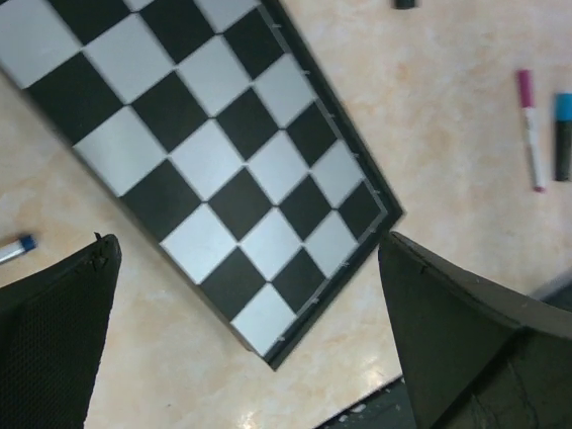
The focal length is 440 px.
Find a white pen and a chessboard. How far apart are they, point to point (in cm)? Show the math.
White pen: pixel (526, 79), depth: about 47.4 cm
Chessboard: pixel (138, 33), depth: about 23.7 cm
Gap in the image plane: about 36.4 cm
Depth gap = 47.4 - 23.7 = 23.7 cm
Total distance = sqrt(gap in the image plane^2 + depth gap^2) = sqrt(36.4^2 + 23.7^2) = 43.4 cm
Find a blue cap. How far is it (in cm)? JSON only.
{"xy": [567, 99], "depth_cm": 50.8}
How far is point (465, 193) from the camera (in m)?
0.443
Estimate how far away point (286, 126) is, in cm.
28.7
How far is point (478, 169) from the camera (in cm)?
45.2
